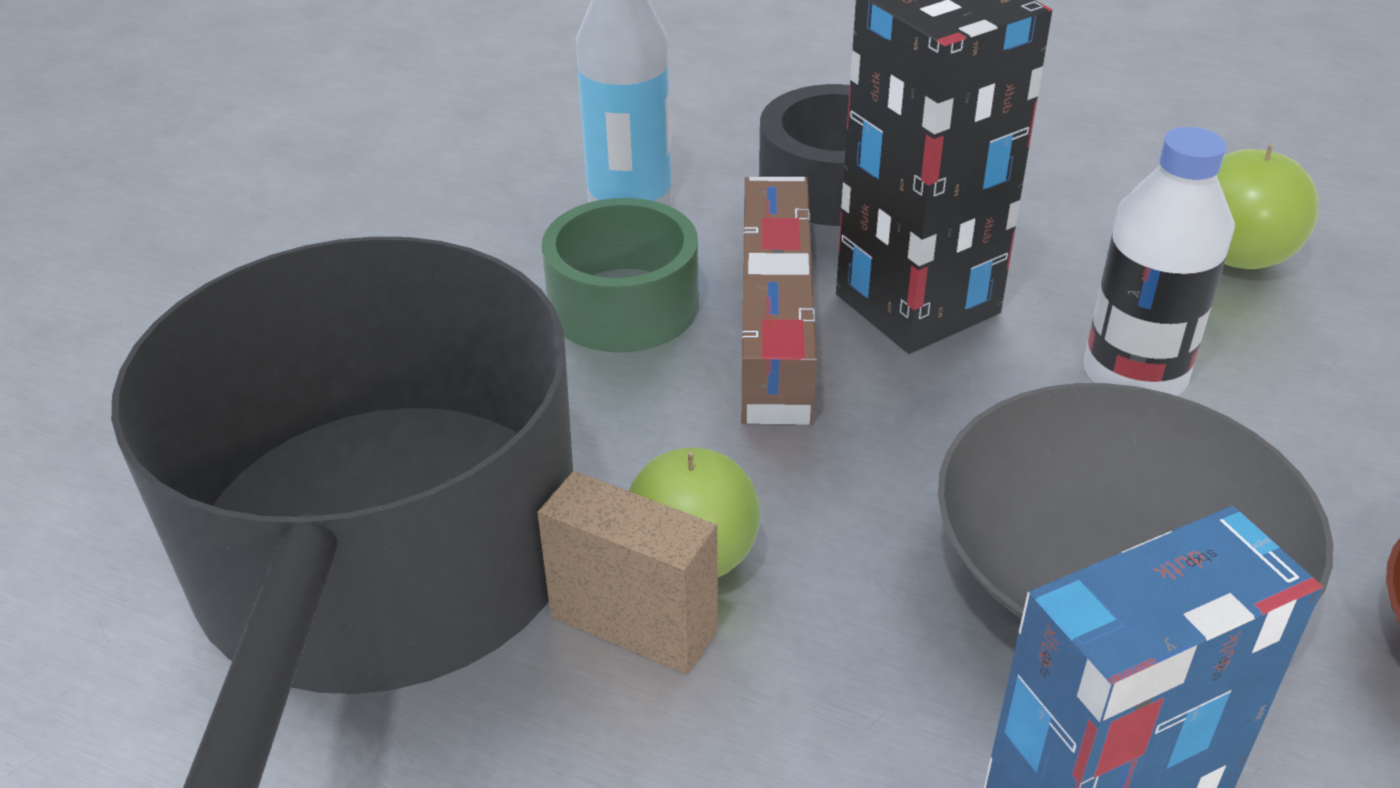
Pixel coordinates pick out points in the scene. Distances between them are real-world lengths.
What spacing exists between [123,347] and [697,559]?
1.379 feet

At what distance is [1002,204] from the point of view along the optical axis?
75.5 cm

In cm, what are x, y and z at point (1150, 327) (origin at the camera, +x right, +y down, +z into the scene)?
(24.1, -3.6, 72.0)

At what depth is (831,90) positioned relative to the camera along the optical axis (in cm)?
93.0

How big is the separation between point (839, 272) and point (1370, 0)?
63.3cm

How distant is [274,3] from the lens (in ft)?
3.796

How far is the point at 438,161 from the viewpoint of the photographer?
3.139 feet

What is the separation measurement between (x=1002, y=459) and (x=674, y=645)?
20.3cm

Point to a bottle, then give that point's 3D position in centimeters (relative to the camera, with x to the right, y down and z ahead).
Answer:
(1162, 268), at (23.9, -6.5, 69.5)

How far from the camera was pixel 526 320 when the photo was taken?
0.668 metres

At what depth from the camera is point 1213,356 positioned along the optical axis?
0.782 m

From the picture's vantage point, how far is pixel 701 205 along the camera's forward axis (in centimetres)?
91.0

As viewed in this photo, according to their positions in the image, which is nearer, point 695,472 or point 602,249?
point 695,472

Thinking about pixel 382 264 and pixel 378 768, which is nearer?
pixel 378 768

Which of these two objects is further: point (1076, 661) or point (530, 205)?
point (530, 205)

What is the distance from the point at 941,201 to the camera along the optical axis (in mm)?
724

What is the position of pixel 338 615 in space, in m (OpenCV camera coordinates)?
(-0.153, 0.094, 0.570)

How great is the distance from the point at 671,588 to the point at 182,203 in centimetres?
52.7
